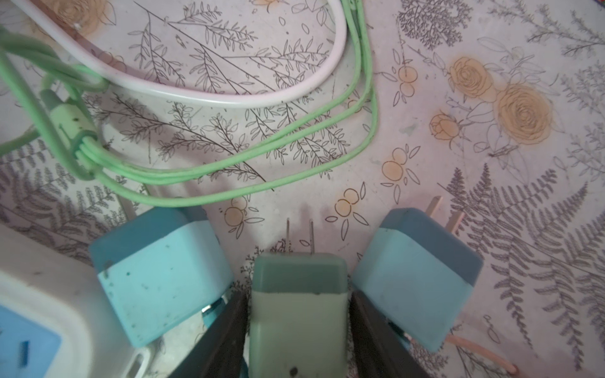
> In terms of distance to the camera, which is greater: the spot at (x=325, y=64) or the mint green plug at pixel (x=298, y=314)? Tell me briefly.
Probably the spot at (x=325, y=64).
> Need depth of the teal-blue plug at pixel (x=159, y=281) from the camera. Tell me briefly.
About 8.4cm from the camera.
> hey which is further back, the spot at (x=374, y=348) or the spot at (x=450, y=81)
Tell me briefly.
The spot at (x=450, y=81) is deeper.
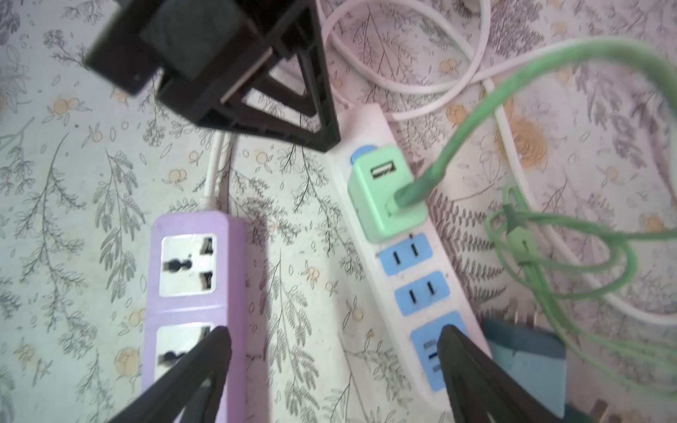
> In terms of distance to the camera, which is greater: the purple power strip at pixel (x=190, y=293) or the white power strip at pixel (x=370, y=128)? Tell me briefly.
Probably the white power strip.
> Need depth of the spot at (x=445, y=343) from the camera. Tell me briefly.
About 9.2cm from the camera.
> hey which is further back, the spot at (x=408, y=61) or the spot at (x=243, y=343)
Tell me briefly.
The spot at (x=408, y=61) is deeper.
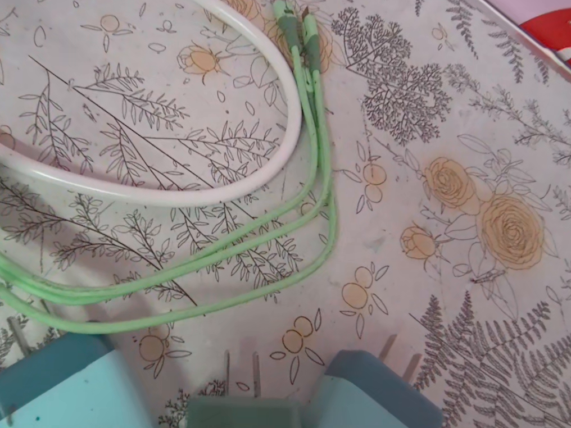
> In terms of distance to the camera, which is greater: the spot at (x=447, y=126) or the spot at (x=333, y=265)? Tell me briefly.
Probably the spot at (x=447, y=126).
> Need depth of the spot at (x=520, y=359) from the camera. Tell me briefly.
About 19.9cm from the camera.
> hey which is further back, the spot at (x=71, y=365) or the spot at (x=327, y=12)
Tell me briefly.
The spot at (x=327, y=12) is deeper.
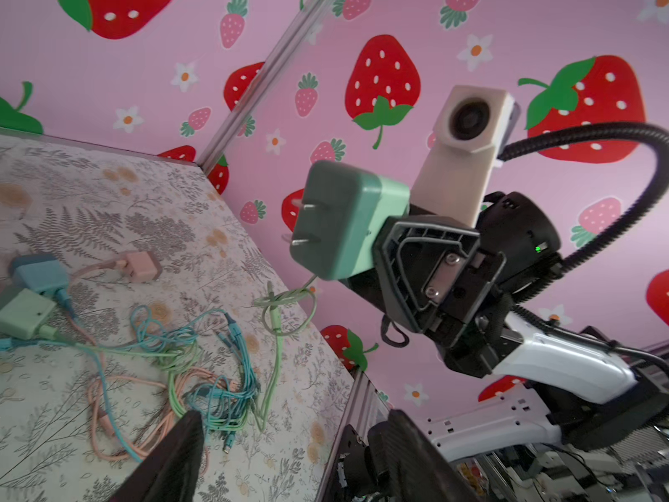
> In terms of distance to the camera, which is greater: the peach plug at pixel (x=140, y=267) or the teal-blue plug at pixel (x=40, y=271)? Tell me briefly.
Probably the peach plug.
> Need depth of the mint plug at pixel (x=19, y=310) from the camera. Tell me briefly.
About 24.6cm from the camera.
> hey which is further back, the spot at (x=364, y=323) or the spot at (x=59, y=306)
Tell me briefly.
The spot at (x=364, y=323) is deeper.
